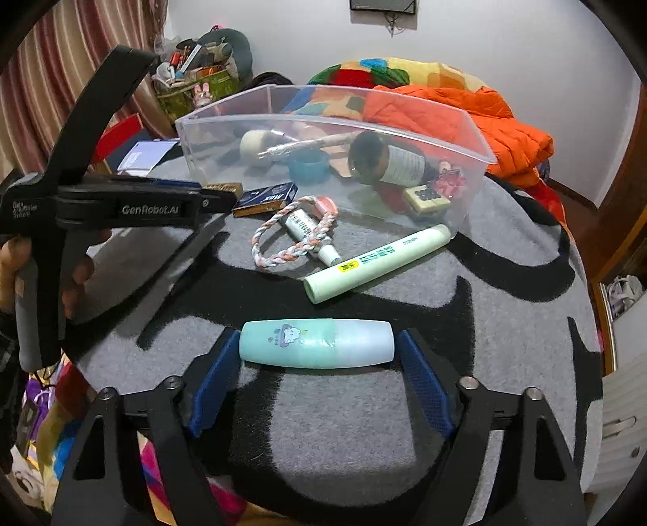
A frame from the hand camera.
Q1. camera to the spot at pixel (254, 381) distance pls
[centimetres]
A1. Approximately 10.8 cm.

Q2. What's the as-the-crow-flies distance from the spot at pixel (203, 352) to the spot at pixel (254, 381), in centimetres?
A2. 3.2 cm or so.

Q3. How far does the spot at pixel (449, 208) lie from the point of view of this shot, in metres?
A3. About 0.153 m from the camera.

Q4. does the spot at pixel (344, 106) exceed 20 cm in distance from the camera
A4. Yes.

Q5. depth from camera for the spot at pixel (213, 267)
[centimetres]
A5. Estimated at 15.7 cm.

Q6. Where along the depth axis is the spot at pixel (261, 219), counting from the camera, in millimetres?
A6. The camera is 189 mm from the spot at pixel (261, 219).

